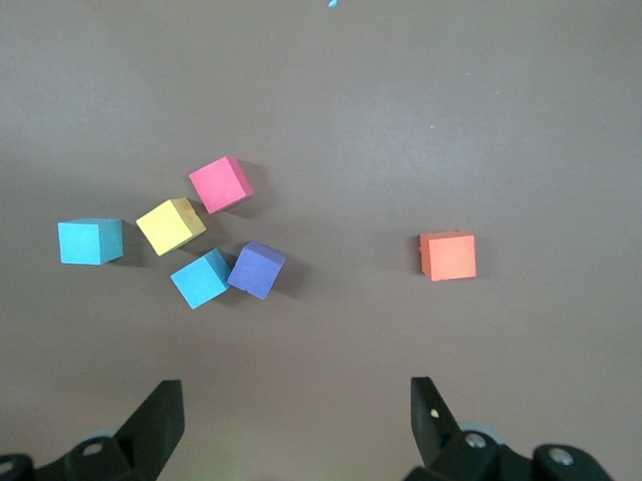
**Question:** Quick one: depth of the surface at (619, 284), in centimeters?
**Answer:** About 58.7 centimeters.

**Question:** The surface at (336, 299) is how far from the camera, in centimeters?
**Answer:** About 61.0 centimeters.

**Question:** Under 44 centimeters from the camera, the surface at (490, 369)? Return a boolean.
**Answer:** False

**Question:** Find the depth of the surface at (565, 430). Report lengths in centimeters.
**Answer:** About 63.2 centimeters.

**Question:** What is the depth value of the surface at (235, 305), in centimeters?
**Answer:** About 62.0 centimeters.

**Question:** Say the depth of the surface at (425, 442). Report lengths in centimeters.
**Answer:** About 13.0 centimeters.

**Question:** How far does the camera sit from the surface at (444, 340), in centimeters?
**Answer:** About 61.5 centimeters.

